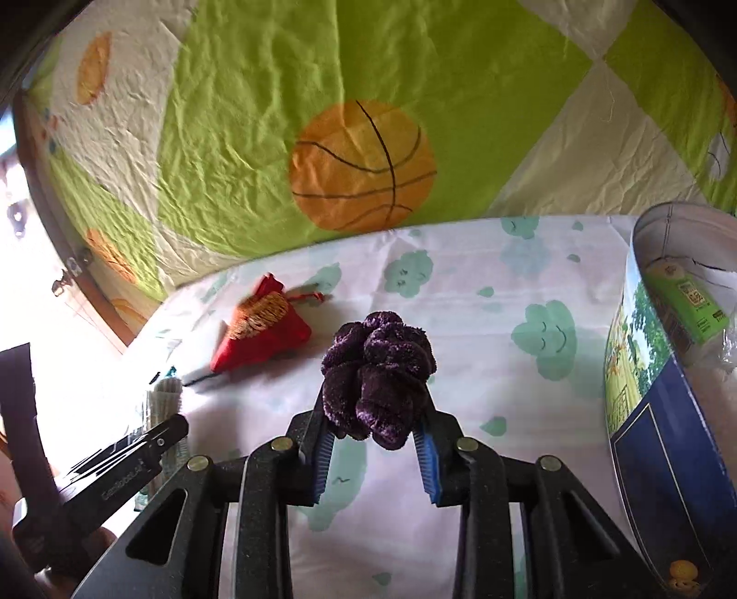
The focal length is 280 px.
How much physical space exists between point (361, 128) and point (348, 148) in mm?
23

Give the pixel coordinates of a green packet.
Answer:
[687,304]

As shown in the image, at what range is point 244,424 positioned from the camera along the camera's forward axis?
0.592 ft

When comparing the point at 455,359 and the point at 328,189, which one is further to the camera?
the point at 328,189

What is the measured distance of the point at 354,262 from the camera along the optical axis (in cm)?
29.4

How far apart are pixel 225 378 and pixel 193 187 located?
0.236 metres

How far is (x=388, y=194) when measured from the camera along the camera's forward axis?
0.266m

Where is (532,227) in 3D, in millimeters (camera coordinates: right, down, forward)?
(160, -89, 240)

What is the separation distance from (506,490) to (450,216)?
27.8 cm

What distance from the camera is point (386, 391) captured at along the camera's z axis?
92mm

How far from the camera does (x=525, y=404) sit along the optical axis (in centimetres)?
13.1

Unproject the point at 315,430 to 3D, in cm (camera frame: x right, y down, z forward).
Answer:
(-1.8, 3.7, 8.6)

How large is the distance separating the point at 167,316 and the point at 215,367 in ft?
0.992

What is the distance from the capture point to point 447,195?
26.2 centimetres

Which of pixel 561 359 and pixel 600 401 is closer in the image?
pixel 600 401

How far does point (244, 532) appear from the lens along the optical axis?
0.139ft

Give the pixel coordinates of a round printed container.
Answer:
(645, 369)

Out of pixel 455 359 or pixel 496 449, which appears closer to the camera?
pixel 496 449

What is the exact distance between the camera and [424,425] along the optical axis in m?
0.090

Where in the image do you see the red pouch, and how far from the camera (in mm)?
(263, 327), 204 mm
